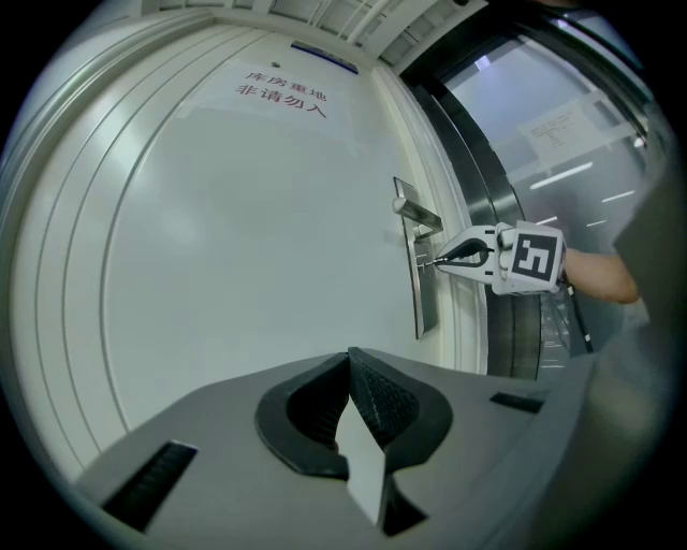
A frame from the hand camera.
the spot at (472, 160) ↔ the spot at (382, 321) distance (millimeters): 798
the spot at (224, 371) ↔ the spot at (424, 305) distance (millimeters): 314
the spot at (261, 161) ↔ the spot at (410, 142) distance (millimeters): 425
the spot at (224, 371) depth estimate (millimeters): 124
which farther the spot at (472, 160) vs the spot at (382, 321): spot at (472, 160)
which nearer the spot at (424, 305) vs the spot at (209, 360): spot at (209, 360)
